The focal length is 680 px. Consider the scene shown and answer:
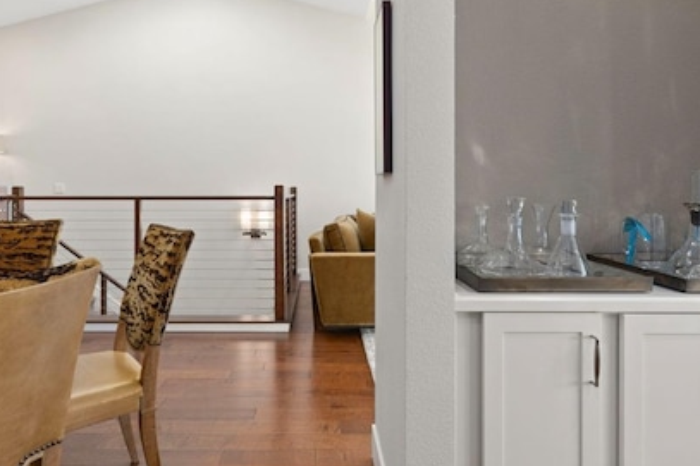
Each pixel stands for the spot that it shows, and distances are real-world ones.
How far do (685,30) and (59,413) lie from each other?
2.40 meters

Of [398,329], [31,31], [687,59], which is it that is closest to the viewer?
[398,329]

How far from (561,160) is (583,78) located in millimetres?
310

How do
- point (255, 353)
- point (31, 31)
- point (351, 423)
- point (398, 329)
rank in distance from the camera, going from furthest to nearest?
point (31, 31) → point (255, 353) → point (351, 423) → point (398, 329)

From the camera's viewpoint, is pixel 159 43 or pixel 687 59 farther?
pixel 159 43

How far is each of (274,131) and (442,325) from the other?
6.13 meters

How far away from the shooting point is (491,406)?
6.28 ft

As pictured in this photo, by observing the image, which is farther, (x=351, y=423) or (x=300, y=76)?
(x=300, y=76)

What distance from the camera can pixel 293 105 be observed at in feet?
25.3

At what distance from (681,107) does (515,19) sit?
0.68m

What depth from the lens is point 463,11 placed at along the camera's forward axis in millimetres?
2409

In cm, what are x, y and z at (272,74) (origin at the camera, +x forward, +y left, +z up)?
(769, 90, 183)

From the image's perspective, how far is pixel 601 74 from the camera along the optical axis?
2458mm

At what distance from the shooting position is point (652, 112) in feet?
8.12

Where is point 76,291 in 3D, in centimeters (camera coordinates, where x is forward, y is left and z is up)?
(103, 42, -9)

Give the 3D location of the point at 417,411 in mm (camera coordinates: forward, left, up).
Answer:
(1887, -180, -483)

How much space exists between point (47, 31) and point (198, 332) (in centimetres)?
467

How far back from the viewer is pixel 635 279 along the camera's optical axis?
6.44ft

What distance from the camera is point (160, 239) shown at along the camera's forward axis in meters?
2.42

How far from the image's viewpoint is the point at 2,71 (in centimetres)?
765

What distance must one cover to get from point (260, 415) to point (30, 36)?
20.7ft

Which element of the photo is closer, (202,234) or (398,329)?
(398,329)

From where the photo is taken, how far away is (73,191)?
7.75 m
